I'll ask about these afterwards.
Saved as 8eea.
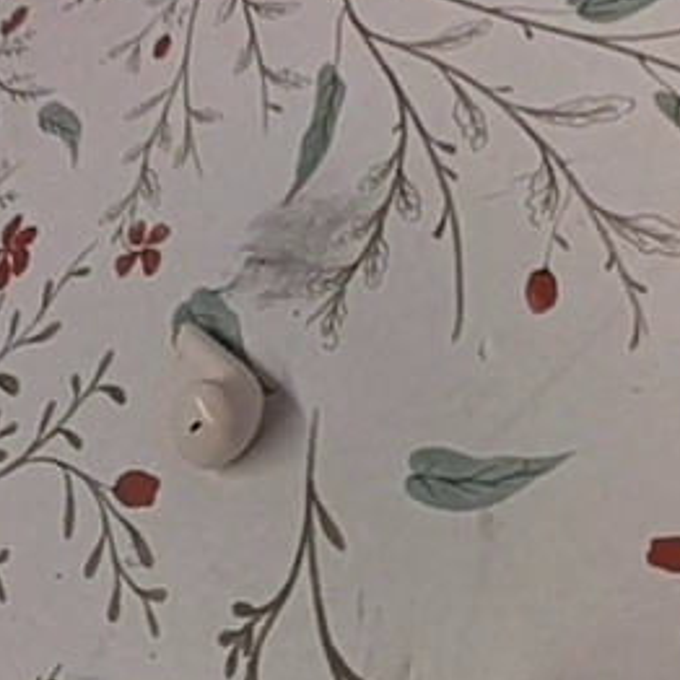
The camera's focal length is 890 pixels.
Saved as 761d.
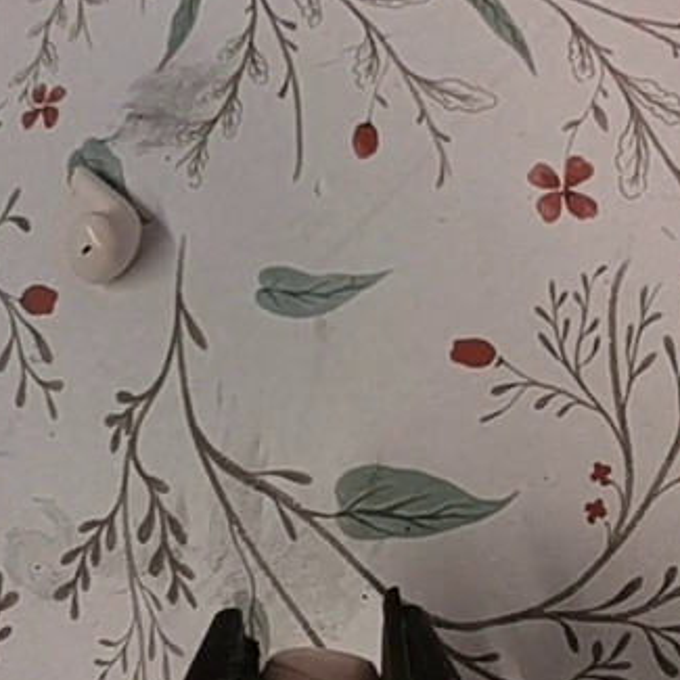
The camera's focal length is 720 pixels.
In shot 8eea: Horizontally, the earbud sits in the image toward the left.
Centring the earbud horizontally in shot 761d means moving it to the right.
